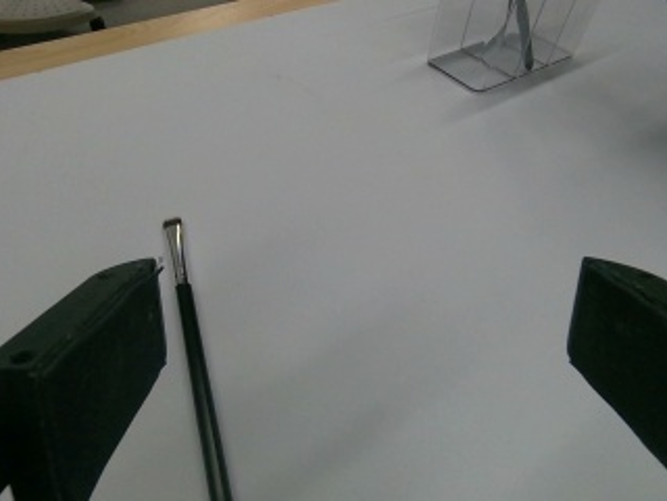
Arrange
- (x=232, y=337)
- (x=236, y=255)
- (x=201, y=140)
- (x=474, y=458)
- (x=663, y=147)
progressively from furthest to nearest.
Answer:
1. (x=663, y=147)
2. (x=201, y=140)
3. (x=236, y=255)
4. (x=232, y=337)
5. (x=474, y=458)

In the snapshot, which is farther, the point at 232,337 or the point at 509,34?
the point at 509,34

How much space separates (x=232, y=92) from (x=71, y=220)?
0.492 feet

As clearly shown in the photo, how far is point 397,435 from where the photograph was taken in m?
0.177

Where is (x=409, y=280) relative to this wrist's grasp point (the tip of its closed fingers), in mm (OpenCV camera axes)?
(32, 8, 114)

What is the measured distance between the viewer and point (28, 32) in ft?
4.845

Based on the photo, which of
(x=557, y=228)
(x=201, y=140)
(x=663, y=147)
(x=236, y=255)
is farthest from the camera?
(x=663, y=147)

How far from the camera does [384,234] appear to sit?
0.246 meters

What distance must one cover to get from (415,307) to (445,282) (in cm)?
2.3

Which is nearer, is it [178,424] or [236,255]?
[178,424]

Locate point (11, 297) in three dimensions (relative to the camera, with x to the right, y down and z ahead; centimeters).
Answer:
(-15.1, 2.2, 20.5)

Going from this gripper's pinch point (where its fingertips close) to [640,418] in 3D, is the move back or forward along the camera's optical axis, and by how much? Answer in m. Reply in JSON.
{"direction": "back", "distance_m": 0.034}

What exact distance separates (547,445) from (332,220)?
5.72 inches

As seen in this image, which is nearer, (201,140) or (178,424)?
(178,424)

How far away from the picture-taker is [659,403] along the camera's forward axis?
0.076 m

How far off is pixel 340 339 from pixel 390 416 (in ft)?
0.130

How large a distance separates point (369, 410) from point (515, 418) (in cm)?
5.9

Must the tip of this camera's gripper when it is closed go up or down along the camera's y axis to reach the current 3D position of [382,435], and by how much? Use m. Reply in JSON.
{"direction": "down", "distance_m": 0.064}

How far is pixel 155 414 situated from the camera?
0.574 feet

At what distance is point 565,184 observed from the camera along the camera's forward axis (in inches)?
11.16

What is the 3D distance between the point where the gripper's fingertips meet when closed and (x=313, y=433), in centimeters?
8.9

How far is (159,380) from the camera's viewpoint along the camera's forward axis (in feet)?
0.604

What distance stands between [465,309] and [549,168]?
5.30 inches

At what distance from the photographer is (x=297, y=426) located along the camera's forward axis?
6.93 inches

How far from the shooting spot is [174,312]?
207 millimetres

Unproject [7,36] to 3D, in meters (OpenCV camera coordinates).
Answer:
(-1.147, -0.751, 1.541)

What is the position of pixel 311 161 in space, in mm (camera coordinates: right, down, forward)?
(-14, -55, 283)
